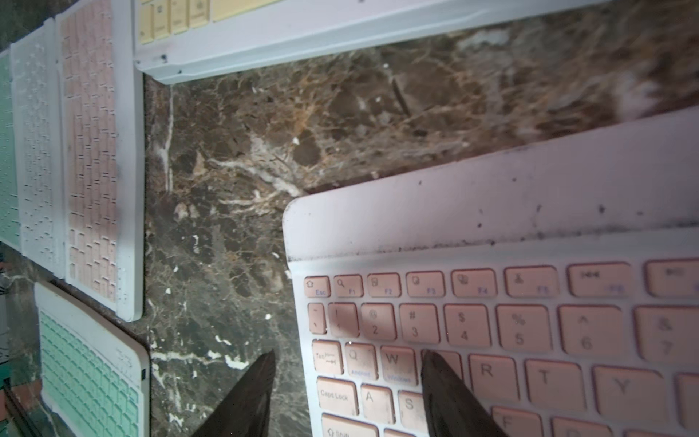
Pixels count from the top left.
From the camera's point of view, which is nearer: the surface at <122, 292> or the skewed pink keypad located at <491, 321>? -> Closer: the skewed pink keypad located at <491, 321>
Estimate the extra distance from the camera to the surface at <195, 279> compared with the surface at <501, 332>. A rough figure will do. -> The gap is 84 millimetres.
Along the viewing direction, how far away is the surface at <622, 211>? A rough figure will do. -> 72 millimetres.
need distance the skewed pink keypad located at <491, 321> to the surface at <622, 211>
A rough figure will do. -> 48 millimetres
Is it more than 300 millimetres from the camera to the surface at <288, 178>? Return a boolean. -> False
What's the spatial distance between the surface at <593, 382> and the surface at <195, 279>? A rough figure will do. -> Roughly 201 millimetres in a straight line.
